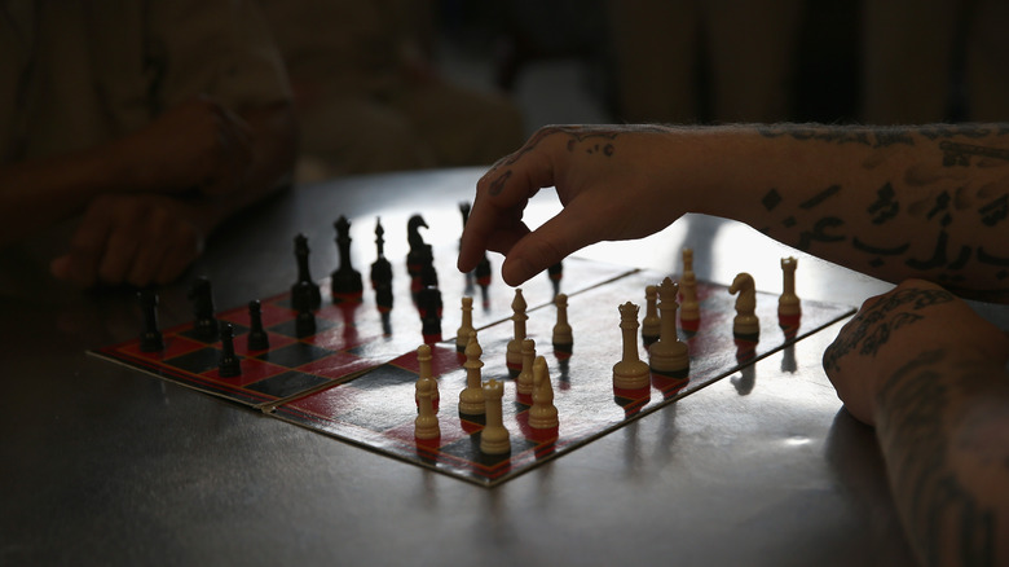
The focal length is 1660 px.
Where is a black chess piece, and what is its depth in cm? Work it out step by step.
Pixel: (382, 272)
Edges: (379, 219), (384, 310)
Apparent span = √((384 − 379)² + (310 − 219)²) = 91 px
True span ≈ 7.1 cm
Distance = focal length × true span ÷ apparent span = 1660 × 7.1 ÷ 91 = 129.5 cm
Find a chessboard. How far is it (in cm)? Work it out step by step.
Pixel: (388, 369)
Edges: (93, 354), (849, 312)
Apparent span = √((849 − 93)² + (354 − 312)²) = 757 px
True span ≈ 52.0 cm
Distance = focal length × true span ÷ apparent span = 1660 × 52.0 ÷ 757 = 114.0 cm
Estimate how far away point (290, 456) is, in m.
1.000
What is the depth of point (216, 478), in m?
0.977
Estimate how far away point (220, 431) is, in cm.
104.1
